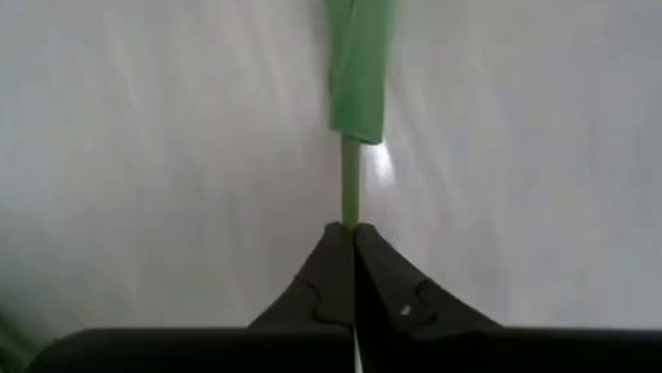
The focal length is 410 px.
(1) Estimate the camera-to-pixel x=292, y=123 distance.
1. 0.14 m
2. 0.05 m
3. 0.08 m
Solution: 1. 0.14 m
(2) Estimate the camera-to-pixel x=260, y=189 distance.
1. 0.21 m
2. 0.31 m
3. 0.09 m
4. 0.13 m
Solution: 4. 0.13 m
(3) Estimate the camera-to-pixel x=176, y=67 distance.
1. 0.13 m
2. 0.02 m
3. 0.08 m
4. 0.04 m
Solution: 1. 0.13 m
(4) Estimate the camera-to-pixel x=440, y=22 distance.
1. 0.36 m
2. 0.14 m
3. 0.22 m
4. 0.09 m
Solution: 2. 0.14 m
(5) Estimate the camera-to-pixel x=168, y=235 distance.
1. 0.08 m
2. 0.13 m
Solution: 2. 0.13 m
